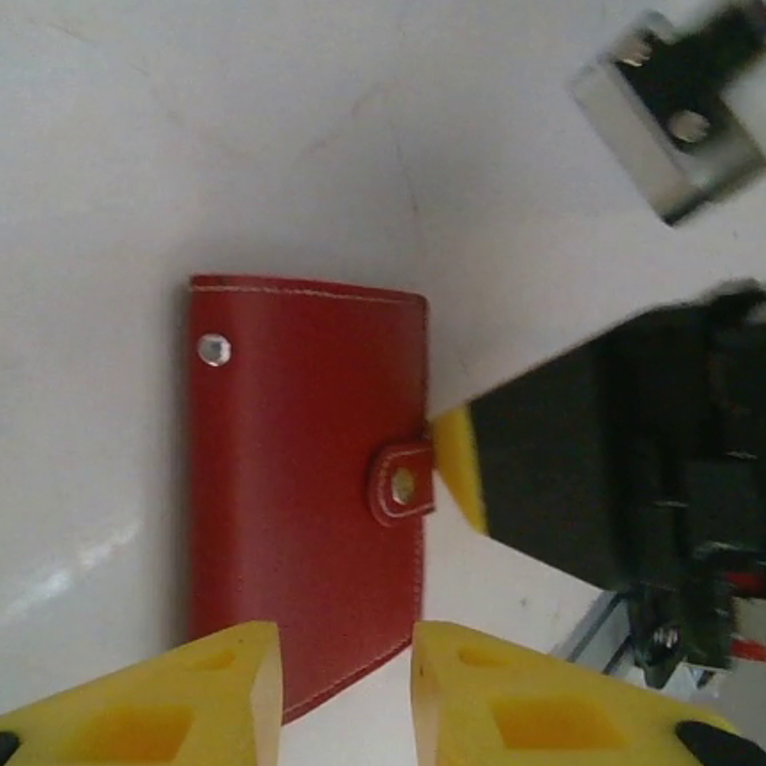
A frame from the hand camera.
Estimate how far from the lens the red folding wallet is.
16.6 cm
How big is the red folding wallet along its longest side?
10.7 cm
